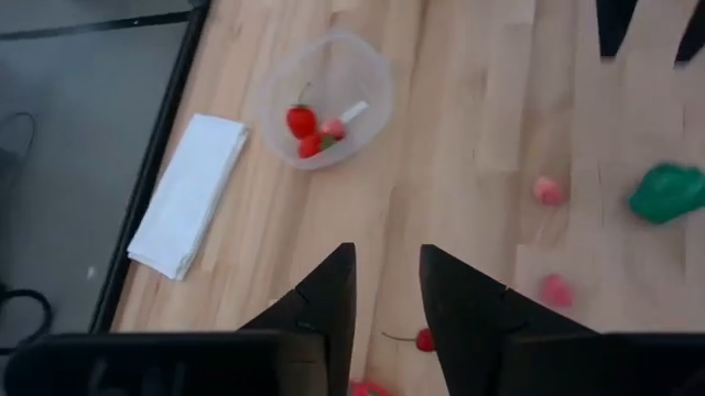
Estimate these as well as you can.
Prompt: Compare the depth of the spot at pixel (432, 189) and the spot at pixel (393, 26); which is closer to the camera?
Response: the spot at pixel (432, 189)

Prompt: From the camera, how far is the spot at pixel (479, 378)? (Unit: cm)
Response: approx. 6.7 centimeters

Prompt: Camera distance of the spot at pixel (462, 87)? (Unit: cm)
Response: approx. 43.1 centimeters

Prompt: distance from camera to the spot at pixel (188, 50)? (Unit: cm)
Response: approx. 60.2 centimeters

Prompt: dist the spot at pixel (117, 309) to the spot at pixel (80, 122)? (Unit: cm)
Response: approx. 204.2 centimeters

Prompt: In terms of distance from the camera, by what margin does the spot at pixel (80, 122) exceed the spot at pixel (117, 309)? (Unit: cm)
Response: approx. 151.3 centimeters

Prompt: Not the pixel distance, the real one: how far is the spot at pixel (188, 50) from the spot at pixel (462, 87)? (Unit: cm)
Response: approx. 46.2 centimeters

